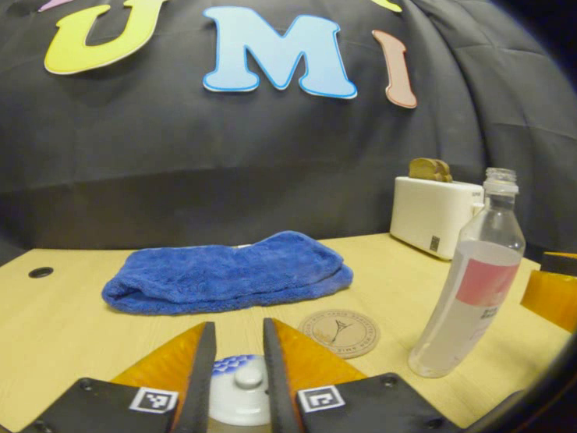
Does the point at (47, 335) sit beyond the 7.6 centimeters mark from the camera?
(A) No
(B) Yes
(B) Yes
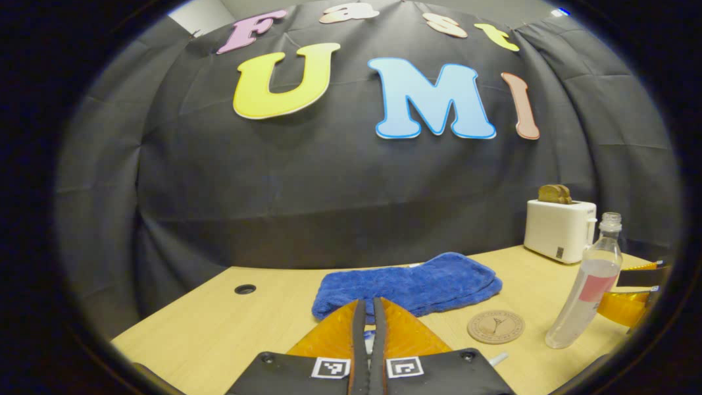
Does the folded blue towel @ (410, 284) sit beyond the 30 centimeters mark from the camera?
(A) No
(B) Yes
(B) Yes
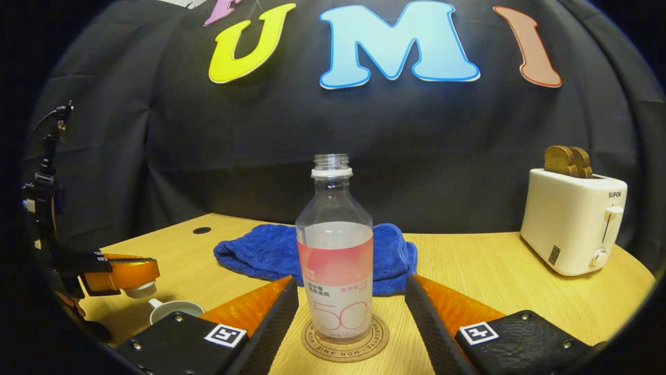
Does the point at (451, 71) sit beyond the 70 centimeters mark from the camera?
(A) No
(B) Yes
(A) No
